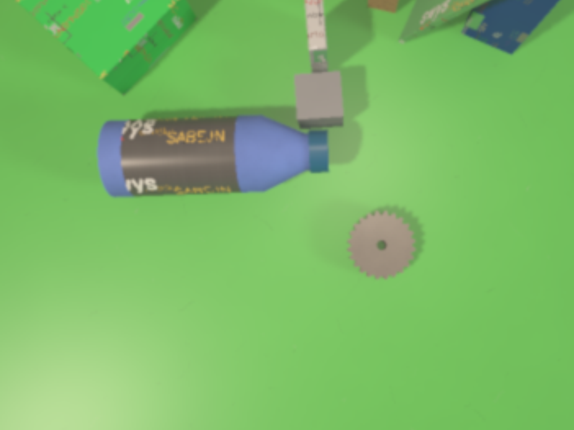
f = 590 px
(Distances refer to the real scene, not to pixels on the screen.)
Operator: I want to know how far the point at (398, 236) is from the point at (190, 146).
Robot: 155 mm.
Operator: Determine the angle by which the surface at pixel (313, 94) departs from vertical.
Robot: 90 deg.
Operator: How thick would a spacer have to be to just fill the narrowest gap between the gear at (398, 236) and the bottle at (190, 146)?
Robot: 39 mm.
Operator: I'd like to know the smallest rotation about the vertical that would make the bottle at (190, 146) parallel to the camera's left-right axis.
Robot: 2 deg.
